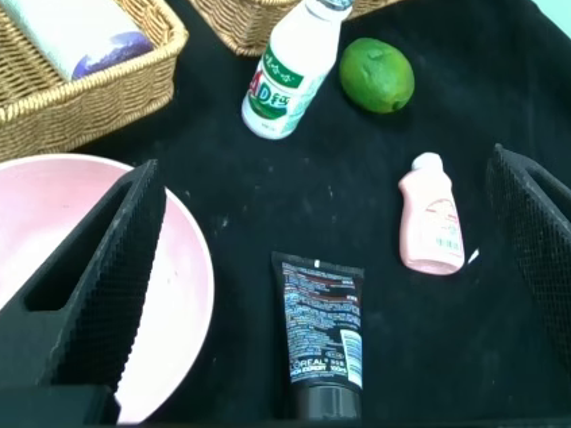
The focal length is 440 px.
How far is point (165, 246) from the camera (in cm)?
27.1
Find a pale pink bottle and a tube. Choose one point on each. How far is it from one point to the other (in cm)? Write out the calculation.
Pale pink bottle: pixel (431, 239), depth ≈ 35.6 cm
Tube: pixel (317, 285), depth ≈ 31.7 cm
Difference across the image ≈ 9.9 cm
Depth difference = 35.6 − 31.7 = 3.9 cm
Distance = √(difference across the image² + depth difference²) = √(9.9² + 3.9²) = 10.6 cm
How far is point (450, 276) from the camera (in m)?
0.376
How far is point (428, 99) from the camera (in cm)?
48.5
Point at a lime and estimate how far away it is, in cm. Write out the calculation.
Position in the image: (377, 78)
Edge pixels: (361, 105), (391, 46)
Span in the image = √((391 − 361)² + (105 − 46)²) = 66 px
Actual span ≈ 6.2 cm
Distance = focal length × actual span / span in the image = 440 × 6.2 / 66 = 41.3 cm
